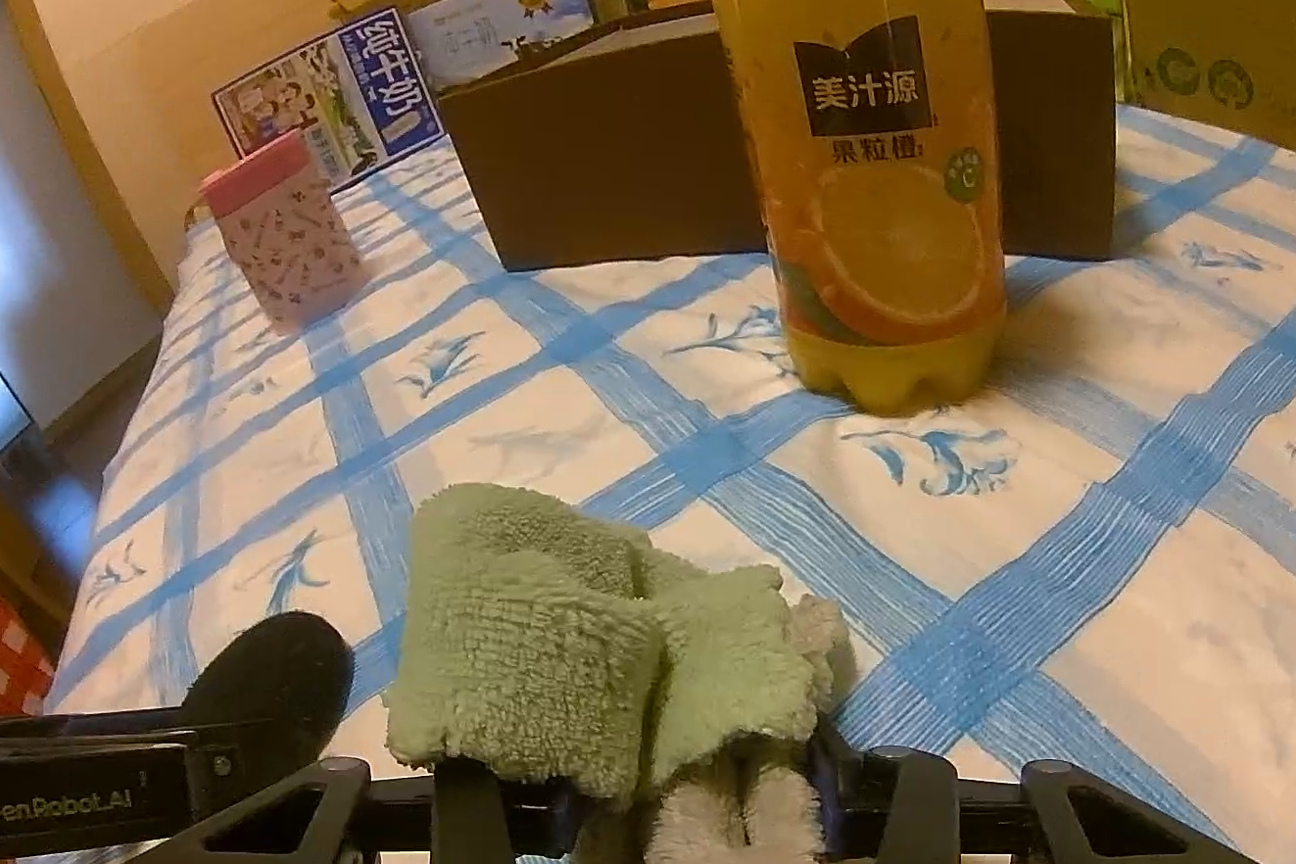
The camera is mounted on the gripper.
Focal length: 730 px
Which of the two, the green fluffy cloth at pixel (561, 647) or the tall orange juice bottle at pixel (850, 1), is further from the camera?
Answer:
the tall orange juice bottle
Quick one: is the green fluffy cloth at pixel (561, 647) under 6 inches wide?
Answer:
yes
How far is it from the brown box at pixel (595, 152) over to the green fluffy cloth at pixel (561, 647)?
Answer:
12.1 inches
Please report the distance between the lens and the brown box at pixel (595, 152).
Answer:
13.1 inches
